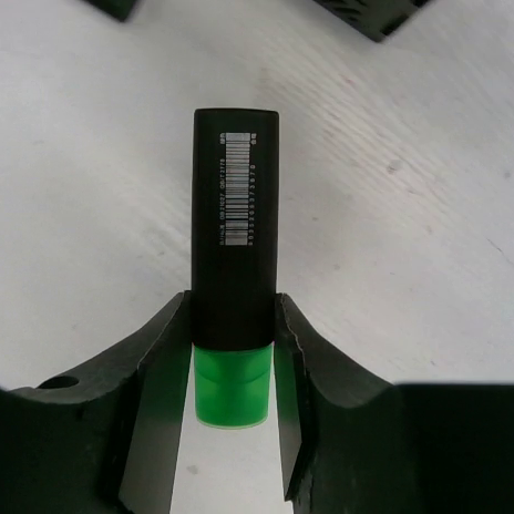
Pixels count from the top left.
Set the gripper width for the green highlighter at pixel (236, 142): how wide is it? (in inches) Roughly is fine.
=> About 1 in
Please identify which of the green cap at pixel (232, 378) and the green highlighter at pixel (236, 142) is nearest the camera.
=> The green highlighter
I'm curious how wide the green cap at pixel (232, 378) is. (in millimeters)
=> About 25 mm
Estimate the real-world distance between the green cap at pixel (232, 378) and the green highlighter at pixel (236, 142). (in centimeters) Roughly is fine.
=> About 7 cm
